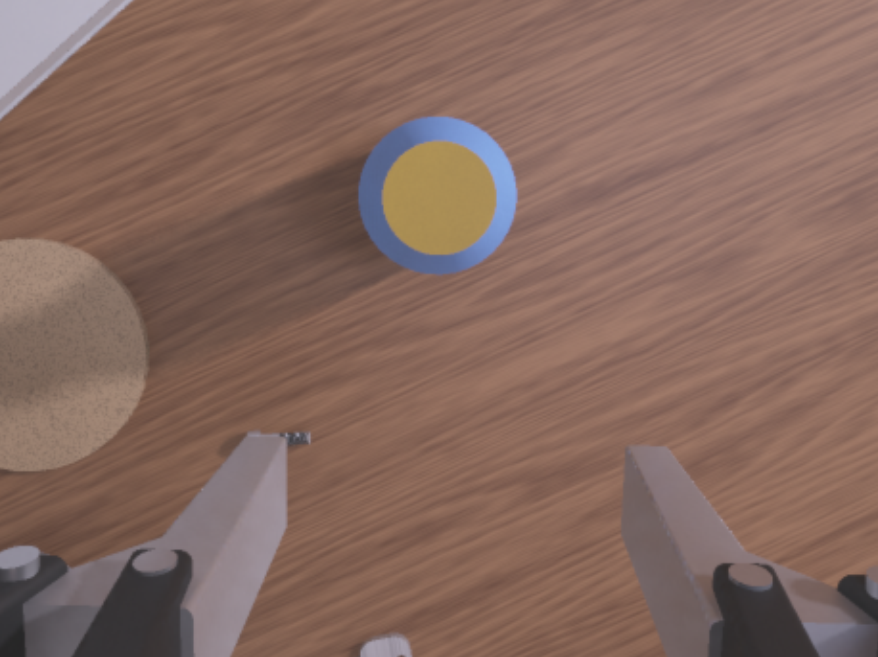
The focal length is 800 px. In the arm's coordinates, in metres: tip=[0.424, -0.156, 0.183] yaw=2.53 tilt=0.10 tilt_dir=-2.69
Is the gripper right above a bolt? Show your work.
Bolt: pixel (292, 437)
Where the gripper would land: (436, 308)
Error right in the image ≈ -0.054 m
Error up in the image ≈ -0.050 m
Image right, in the arm's axes = (cos(yaw), sin(yaw)) = (cos(2.53), sin(2.53)) = (-0.819, 0.574)
Image up, in the arm's axes = (-sin(yaw), cos(yaw)) = (-0.574, -0.819)
Move = error right × image right + error up × image up = -0.054 × (-0.819, 0.574) + (-0.050) × (-0.574, -0.819) = (0.073, 0.010) m
Target = tip + move = (0.424, -0.156) + (0.073, 0.010) = (0.497, -0.146) m
Distance to move = √(0.073² + 0.010²) = 0.074 m
Lined up (within 0.02 m)? 0.074 ≥ 0.02, so no
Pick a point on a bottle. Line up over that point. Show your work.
Bottle: pixel (438, 196)
Where the gripper would land: (436, 308)
Error right in the image ≈ -0.002 m
Error up in the image ≈ 0.045 m
Image right, in the arm's axes = (cos(yaw), sin(yaw)) = (cos(2.53), sin(2.53)) = (-0.819, 0.574)
Image up, in the arm's axes = (-sin(yaw), cos(yaw)) = (-0.574, -0.819)
Move = error right × image right + error up × image up = -0.002 × (-0.819, 0.574) + 0.045 × (-0.574, -0.819) = (-0.024, -0.038) m
Target = tip + move = (0.424, -0.156) + (-0.024, -0.038) = (0.400, -0.194) m
Distance to move = √((-0.024)² + (-0.038)²) = 0.045 m
Already lined up (within 0.02 m)? 0.045 ≥ 0.02, so no
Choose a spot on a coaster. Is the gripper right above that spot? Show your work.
Coaster: pixel (31, 355)
Where the gripper would land: (436, 308)
Error right in the image ≈ -0.151 m
Error up in the image ≈ -0.020 m
Image right, in the arm's axes = (cos(yaw), sin(yaw)) = (cos(2.53), sin(2.53)) = (-0.819, 0.574)
Image up, in the arm's axes = (-sin(yaw), cos(yaw)) = (-0.574, -0.819)
Move = error right × image right + error up × image up = -0.151 × (-0.819, 0.574) + (-0.020) × (-0.574, -0.819) = (0.135, -0.070) m
Target = tip + move = (0.424, -0.156) + (0.135, -0.070) = (0.559, -0.226) m
Distance to move = √(0.135² + (-0.070)²) = 0.152 m
Lined up (within 0.02 m)? 0.152 ≥ 0.02, so no
